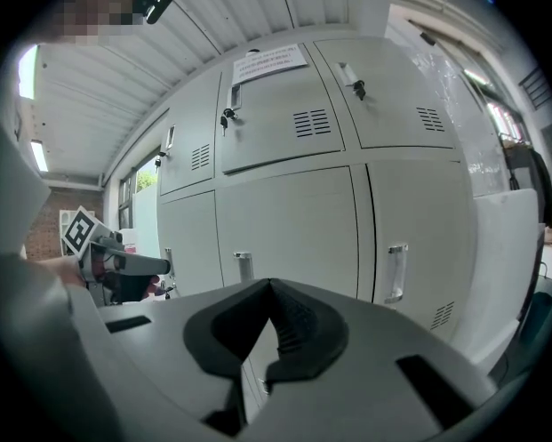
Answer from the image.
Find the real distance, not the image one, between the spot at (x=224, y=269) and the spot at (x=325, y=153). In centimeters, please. 33.0 centimeters
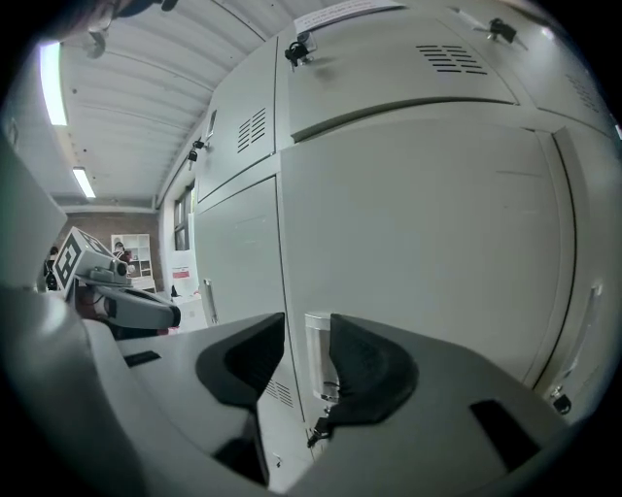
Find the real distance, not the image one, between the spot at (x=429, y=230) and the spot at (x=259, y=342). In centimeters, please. 13.6 centimeters
